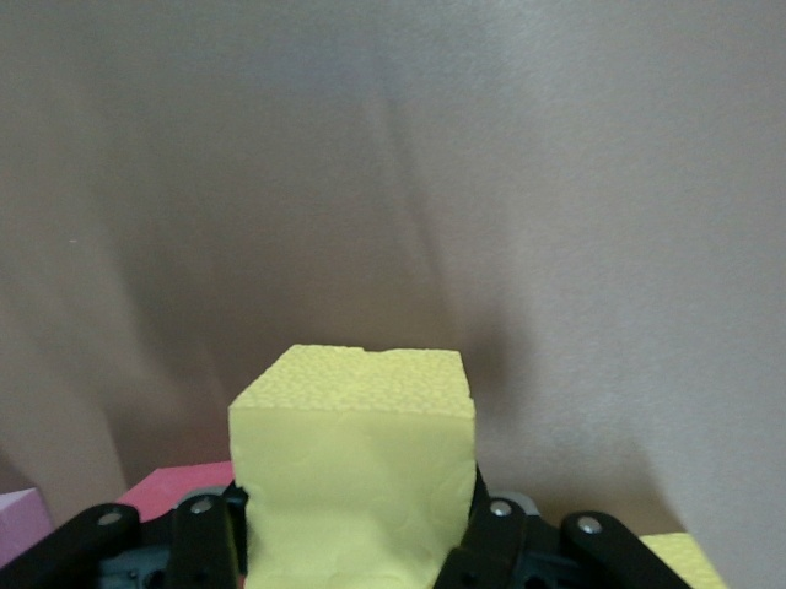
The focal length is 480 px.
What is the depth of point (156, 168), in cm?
17.4
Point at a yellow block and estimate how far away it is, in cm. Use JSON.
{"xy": [353, 441], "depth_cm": 11.2}
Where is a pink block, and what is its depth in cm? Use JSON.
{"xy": [162, 490], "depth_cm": 17.4}
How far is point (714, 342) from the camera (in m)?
0.154
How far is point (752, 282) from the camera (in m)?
0.150
